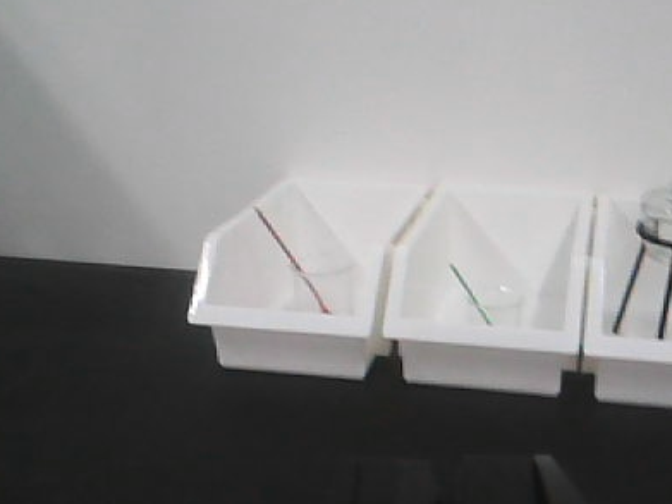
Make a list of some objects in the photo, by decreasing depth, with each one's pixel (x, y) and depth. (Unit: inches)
white plastic bin: [488, 284]; 33.0 in
white plastic bin: [296, 281]; 29.2 in
clear plastic cup: [320, 288]; 29.2 in
clear plastic cup: [499, 305]; 27.3 in

